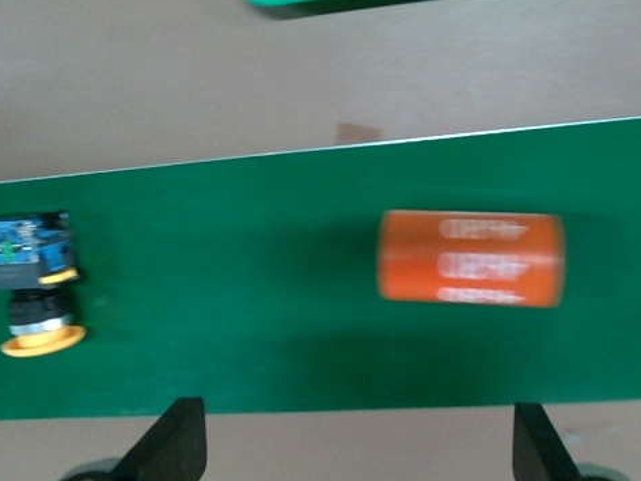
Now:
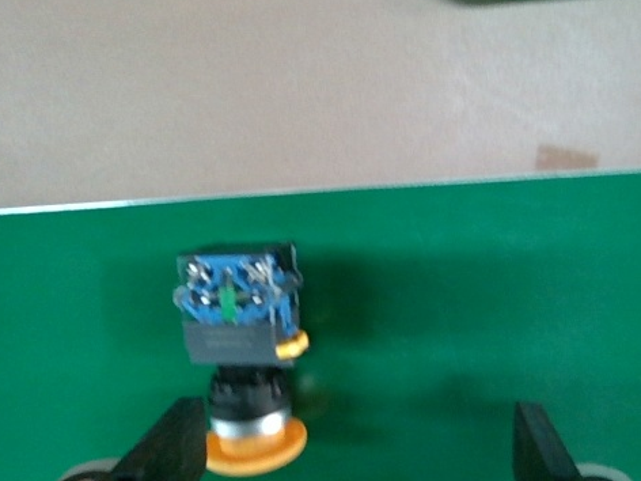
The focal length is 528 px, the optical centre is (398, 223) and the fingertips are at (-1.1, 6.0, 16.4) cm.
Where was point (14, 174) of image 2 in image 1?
out of view
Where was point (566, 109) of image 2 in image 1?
[354, 95]
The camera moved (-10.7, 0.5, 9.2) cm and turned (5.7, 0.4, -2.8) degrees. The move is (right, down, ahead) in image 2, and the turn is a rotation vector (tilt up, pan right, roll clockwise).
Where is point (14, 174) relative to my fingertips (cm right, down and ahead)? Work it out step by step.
Match in image 1: out of view, so can't triangulate
Depth by eye ≈ 28.9 cm
Right of the camera ≈ -21.4 cm
Down from the camera ≈ -2.7 cm
From the fingertips = (right, down, depth) - fingertips = (-21.4, -2.7, 28.9) - (-1.1, 6.0, 16.4) = (-20.3, -8.7, 12.5) cm
Is that point where the fingertips would close? no
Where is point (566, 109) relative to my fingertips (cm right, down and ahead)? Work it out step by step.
Match in image 1: (354, 95)
Lens distortion: small
With the camera's turn undone = (354, 95) rotated by (-5.7, -0.4, 2.8) degrees = (356, 147)
Disparity in x = 356 - 566 = -210 px
Pixels from centre = 356 - 398 = -42 px
Depth = (focal length * move right - pixels from centre * move ahead) / disparity = (528 * (-10.7) - (-42) * 9.2) / (-210) = (-5649.6 - (-386.4)) / (-210) = -5263.2 / (-210) = 25.1 cm
Right of the camera = (x - centre x) * depth / focal length = (566 - 398) * 25.1 / 528 = 8.0 cm
Down from the camera = (y - centre y) * depth / focal length = (109 - 223) * 25.1 / 528 = -5.4 cm
From the fingertips = (right, down, depth) - fingertips = (8.0, -5.4, 25.1) - (-1.1, 6.0, 16.4) = (9.1, -11.4, 8.7) cm
Is that point where the fingertips would close? no
